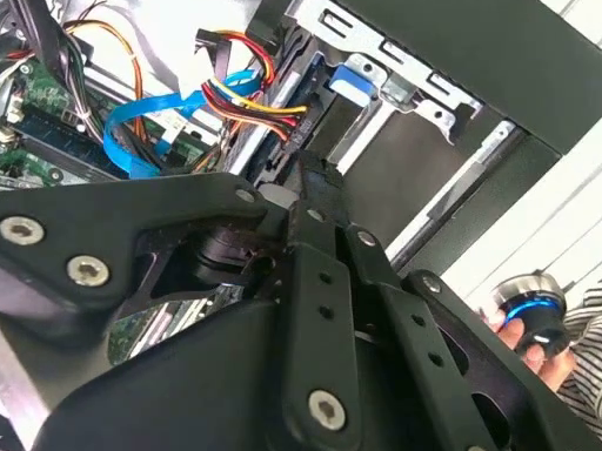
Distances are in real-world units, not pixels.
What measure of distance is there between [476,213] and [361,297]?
0.110 metres

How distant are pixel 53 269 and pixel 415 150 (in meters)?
0.239

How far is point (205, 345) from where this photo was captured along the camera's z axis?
0.236 feet

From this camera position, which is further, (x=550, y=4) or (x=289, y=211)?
(x=550, y=4)

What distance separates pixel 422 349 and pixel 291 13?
122 mm

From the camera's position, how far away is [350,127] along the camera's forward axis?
0.656 feet

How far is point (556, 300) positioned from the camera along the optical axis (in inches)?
17.33

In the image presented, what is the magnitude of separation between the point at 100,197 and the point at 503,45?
14.3 centimetres

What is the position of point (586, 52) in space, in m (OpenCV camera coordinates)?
(0.099, -0.060, 0.163)

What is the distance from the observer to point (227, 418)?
0.064 meters

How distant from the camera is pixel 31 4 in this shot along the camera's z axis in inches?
7.48

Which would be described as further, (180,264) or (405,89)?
(405,89)

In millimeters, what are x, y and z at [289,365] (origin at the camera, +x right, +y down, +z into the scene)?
(-2, 20, 67)

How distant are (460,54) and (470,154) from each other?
0.044 meters

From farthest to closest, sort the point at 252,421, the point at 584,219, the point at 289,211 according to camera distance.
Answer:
the point at 584,219 → the point at 289,211 → the point at 252,421

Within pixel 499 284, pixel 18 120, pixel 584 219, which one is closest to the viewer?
pixel 18 120

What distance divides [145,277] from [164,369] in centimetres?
3.4

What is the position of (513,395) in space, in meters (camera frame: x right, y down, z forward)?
(0.043, 0.034, 0.097)

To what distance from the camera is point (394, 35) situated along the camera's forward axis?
158mm

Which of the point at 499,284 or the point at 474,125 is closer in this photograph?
the point at 474,125

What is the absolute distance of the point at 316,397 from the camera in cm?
6.5

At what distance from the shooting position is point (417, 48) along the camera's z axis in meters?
0.160

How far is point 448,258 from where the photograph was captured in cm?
21.3
